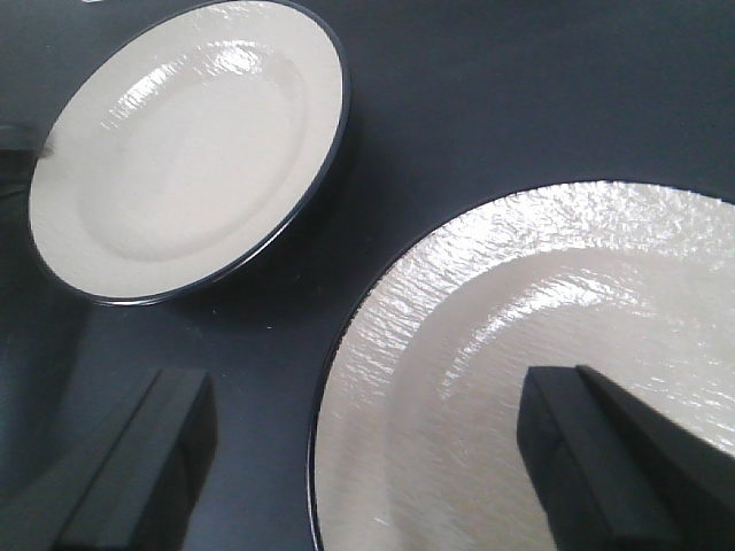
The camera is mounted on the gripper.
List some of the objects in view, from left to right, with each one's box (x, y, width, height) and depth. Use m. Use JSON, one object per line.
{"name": "white plate", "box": [30, 1, 318, 301], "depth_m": 0.352}
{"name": "white plate", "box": [312, 183, 423, 368], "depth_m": 0.238}

